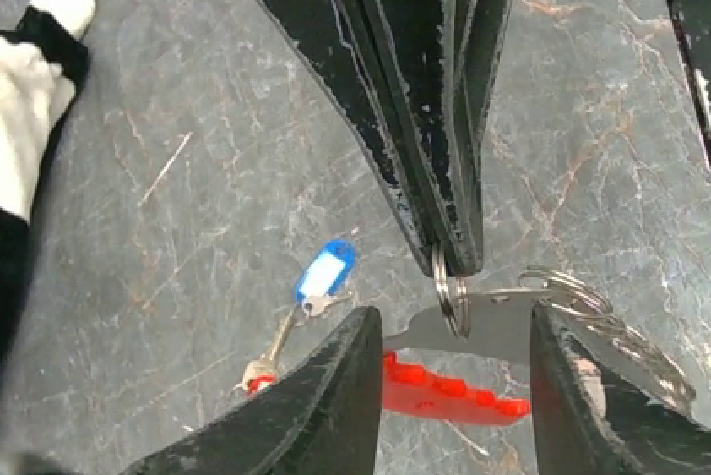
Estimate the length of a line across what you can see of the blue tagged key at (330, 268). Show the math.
True size ≈ 4.7 cm
Opposite edges: (302, 303), (350, 246)
Apparent size = sqrt((350 - 302)^2 + (303 - 246)^2) = 75 px
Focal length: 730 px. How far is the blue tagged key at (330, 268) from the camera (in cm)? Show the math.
Distance from the camera = focal length * true size / apparent size = 730 * 4.7 / 75 = 45.7 cm
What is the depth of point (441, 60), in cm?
12.7
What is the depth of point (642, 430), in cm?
8.7
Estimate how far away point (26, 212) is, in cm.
56.1
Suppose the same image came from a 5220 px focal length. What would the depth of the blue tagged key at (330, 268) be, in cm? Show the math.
Distance from the camera = focal length * true size / apparent size = 5220 * 4.7 / 75 = 327.1 cm
